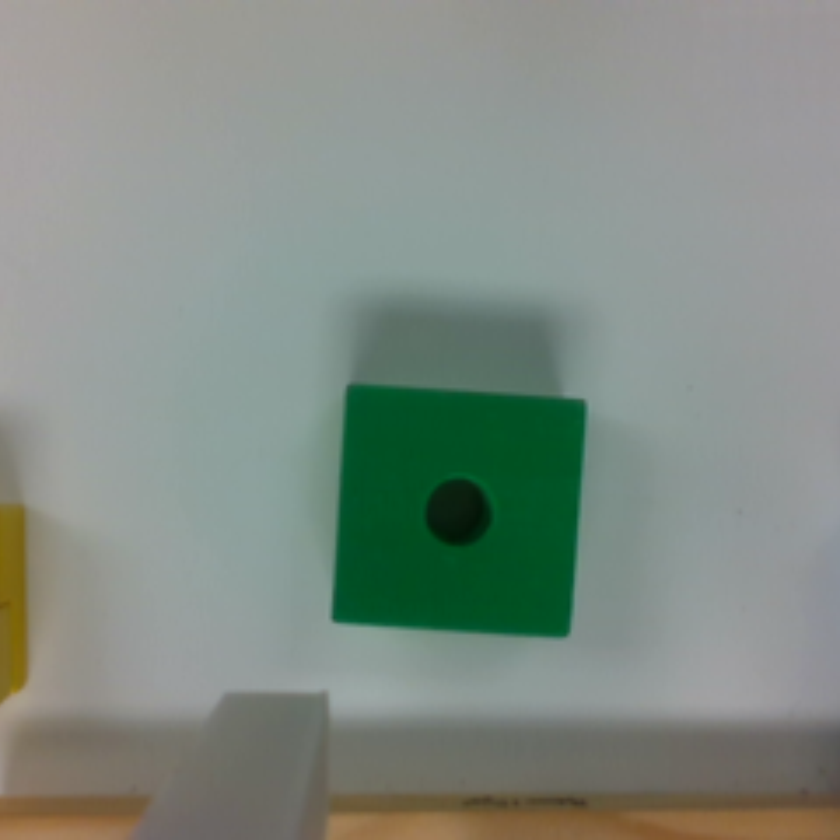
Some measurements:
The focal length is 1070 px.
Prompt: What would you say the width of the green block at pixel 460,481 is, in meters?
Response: approx. 0.059 m

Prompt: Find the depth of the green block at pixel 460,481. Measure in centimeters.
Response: approx. 27.8 cm

